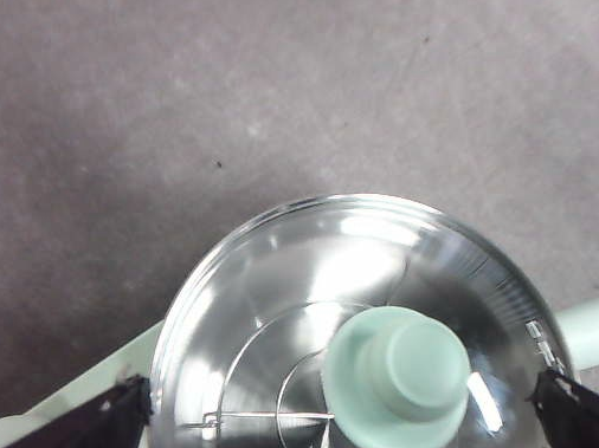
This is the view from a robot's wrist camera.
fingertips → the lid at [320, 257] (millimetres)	99
